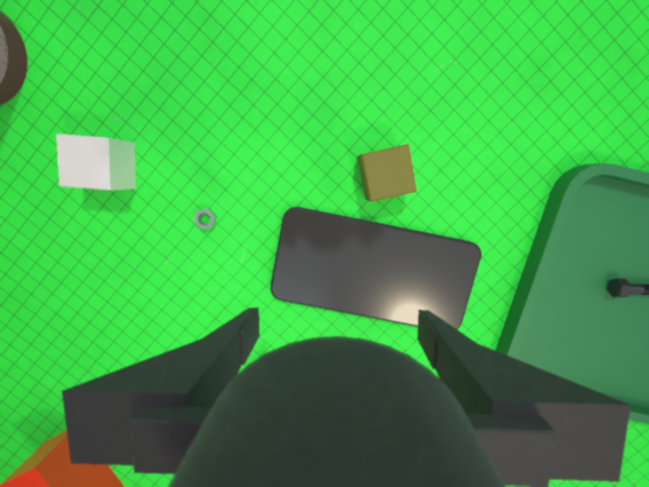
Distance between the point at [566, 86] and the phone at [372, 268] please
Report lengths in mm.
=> 176
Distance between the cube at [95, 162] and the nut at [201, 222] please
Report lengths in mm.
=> 71
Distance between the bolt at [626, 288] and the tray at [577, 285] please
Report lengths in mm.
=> 28
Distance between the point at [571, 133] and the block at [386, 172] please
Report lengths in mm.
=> 136
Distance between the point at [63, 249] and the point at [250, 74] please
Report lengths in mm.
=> 182
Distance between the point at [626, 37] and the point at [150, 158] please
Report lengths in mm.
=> 324
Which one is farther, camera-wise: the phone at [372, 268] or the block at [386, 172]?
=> phone
